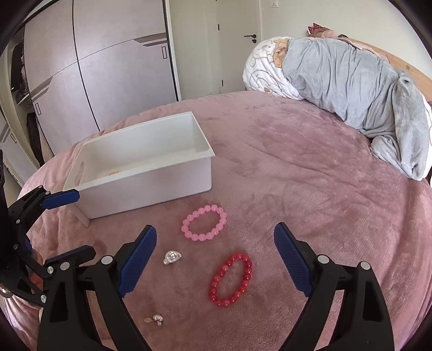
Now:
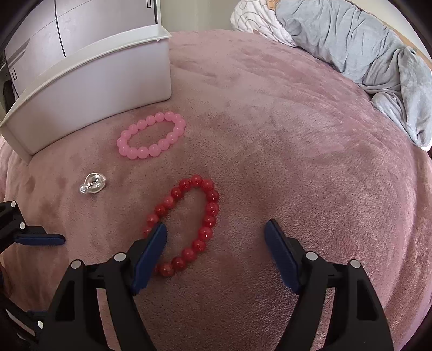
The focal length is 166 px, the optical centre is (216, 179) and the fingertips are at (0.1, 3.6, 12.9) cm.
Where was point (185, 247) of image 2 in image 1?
[235, 291]
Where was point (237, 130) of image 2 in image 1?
[260, 220]
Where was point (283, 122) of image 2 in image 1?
[290, 208]
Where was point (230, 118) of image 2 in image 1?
[255, 210]
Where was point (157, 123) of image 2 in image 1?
[206, 213]
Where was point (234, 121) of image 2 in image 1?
[258, 213]
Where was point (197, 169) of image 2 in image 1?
[238, 248]
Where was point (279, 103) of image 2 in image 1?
[289, 188]
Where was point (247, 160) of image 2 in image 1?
[267, 241]
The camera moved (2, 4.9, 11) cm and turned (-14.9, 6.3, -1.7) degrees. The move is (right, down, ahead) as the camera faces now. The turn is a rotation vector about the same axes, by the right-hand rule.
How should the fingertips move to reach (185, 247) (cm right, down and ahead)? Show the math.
Same point in image 1: (235, 291)
Lens distortion: too large to triangulate
Depth ≈ 10.4 cm
Right of the camera ≈ -2.0 cm
Down from the camera ≈ 4.6 cm
Offset = (right, down, depth) - fingertips = (-2.0, 4.6, 10.4) - (0.1, 3.6, 12.9) = (-2.1, 1.0, -2.5) cm
If I closed now, would that point be between the fingertips? maybe
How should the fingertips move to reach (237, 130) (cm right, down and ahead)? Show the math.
Same point in image 1: (260, 220)
Lens distortion: too large to triangulate
Depth ≈ 16.7 cm
Right of the camera ≈ 2.2 cm
Down from the camera ≈ -5.2 cm
Offset = (right, down, depth) - fingertips = (2.2, -5.2, 16.7) - (0.1, 3.6, 12.9) = (2.1, -8.8, 3.8) cm
If I closed now, would that point be between the fingertips? no
